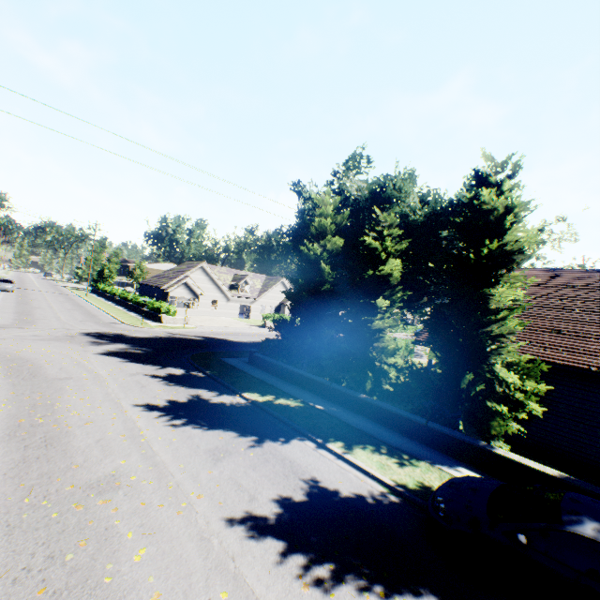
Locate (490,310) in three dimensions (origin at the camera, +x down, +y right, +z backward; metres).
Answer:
(0.42, 7.46, -11.73)

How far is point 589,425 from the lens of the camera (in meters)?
10.5

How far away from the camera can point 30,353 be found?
14680 millimetres

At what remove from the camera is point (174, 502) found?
244 inches

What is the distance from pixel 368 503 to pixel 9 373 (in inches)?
555

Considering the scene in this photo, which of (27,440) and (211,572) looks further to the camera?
(27,440)

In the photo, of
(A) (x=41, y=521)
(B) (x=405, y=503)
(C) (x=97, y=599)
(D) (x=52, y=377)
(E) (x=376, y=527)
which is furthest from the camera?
(D) (x=52, y=377)

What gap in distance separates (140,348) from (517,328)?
19556 millimetres

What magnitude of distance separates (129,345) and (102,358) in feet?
12.3

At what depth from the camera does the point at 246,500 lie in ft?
21.6

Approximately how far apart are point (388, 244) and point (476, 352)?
19.1 ft

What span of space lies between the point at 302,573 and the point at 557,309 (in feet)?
47.9

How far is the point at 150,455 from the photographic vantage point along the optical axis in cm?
774

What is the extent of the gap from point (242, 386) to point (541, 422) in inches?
479

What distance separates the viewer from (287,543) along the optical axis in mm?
5578

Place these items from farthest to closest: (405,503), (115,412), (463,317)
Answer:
(463,317), (115,412), (405,503)

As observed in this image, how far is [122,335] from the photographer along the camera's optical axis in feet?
72.6

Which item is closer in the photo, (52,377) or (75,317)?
(52,377)

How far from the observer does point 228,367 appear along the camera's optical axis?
17.0 meters

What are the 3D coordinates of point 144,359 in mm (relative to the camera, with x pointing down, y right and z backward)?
(3271, -8526, -16484)

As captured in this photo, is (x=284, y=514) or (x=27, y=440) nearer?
(x=284, y=514)

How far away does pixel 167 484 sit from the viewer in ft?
22.1

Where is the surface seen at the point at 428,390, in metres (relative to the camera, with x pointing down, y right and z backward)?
(3.31, 4.71, -10.96)
